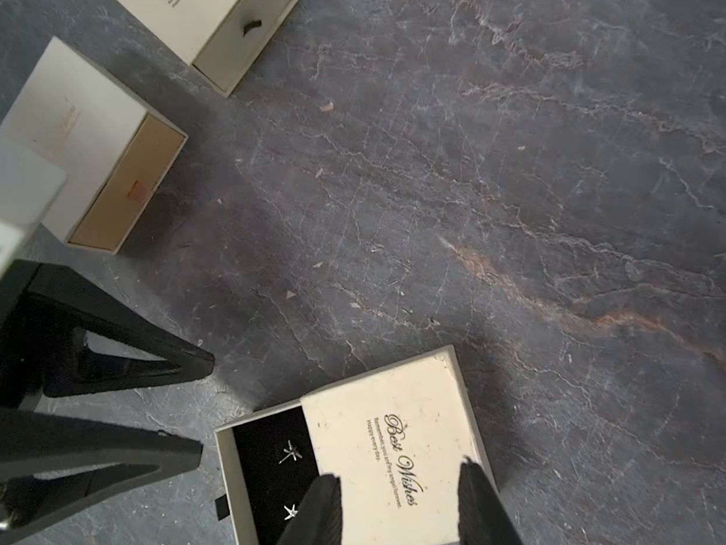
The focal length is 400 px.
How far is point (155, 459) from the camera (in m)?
0.164
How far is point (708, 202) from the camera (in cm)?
20.3
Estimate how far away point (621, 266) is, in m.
0.209
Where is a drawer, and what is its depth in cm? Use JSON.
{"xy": [247, 29], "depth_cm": 24.2}
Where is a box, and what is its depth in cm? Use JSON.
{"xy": [385, 428], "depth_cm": 19.1}
